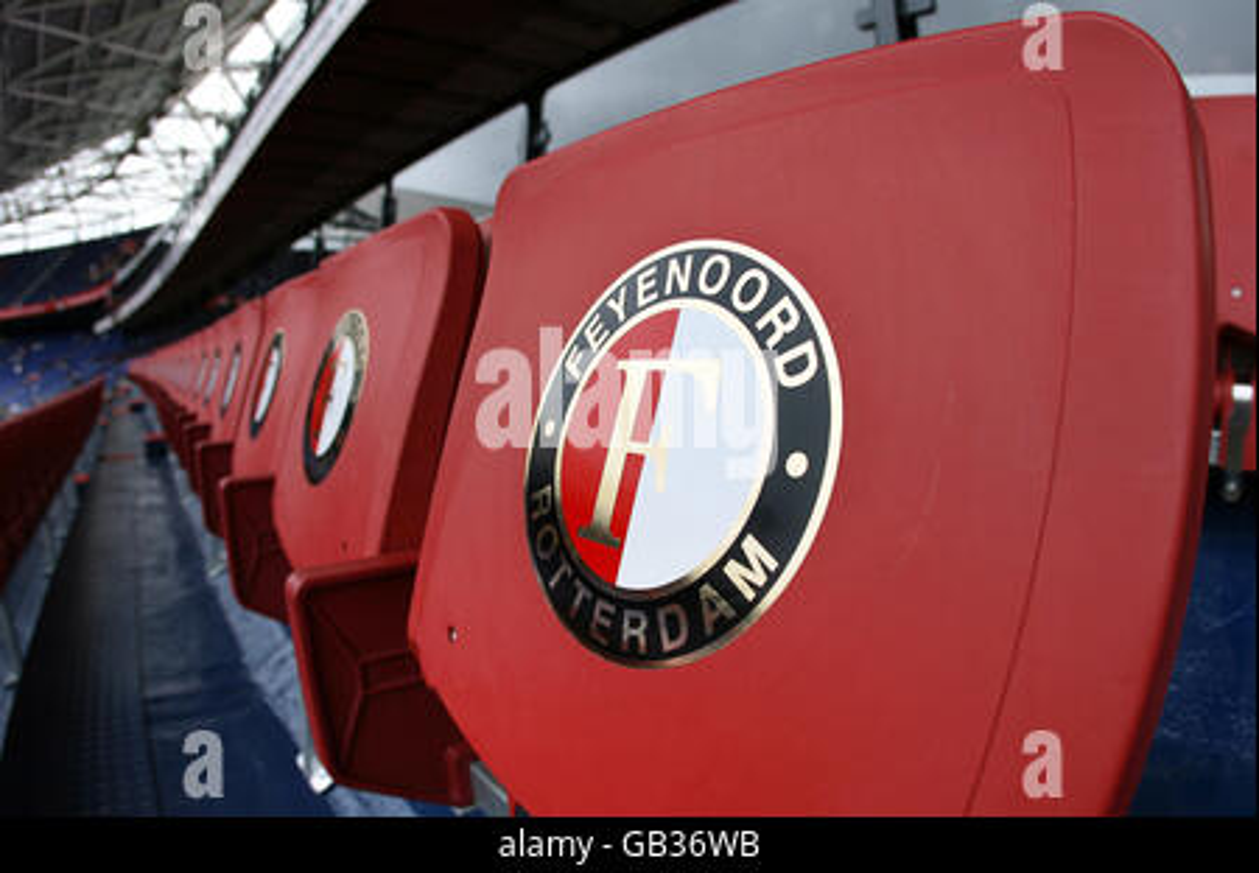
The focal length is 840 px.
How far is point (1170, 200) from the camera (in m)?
0.227
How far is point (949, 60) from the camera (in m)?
0.282
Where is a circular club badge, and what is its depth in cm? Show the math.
Pixel: (684, 454)
Endpoints: (622, 661), (745, 247)
Apparent span = sqrt((745 - 622)^2 + (661 - 247)^2) = 432 px
True span ≈ 16.5 cm
Depth = focal length * true span / apparent span = 840 * 16.5 / 432 = 32.1 cm
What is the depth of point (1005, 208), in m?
0.256
